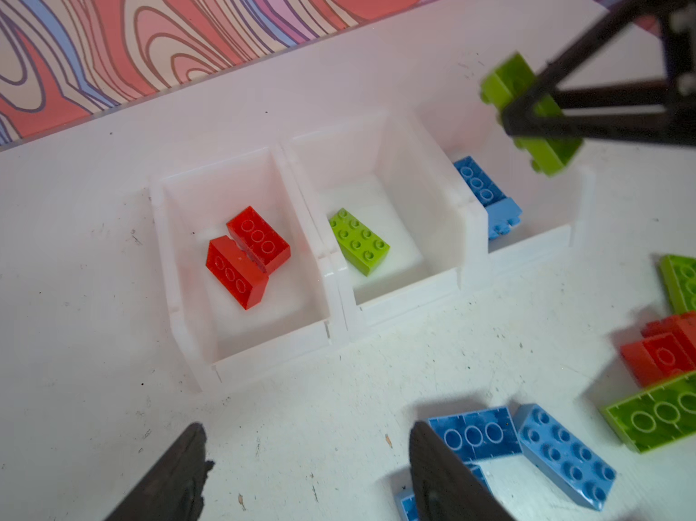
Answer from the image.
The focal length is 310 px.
Q: Which sideways nudge to the red rectangular plastic brick located at [236, 271] is the risky one with the lime green lego located at [667, 423] nearby, right or left from the camera's view?
(A) right
(B) left
A: (A)
Q: Trimming the image from the bottom edge upward, which of the lime green lego located at [667, 423] or the red rectangular plastic brick located at [236, 271] stays visible longer?
(A) the lime green lego
(B) the red rectangular plastic brick
A: (B)
Q: After rotating this photo by 360 degrees, is the red rectangular plastic brick located at [236, 271] to the left or right of the lime green lego located at [667, 423]?
(A) left
(B) right
A: (A)
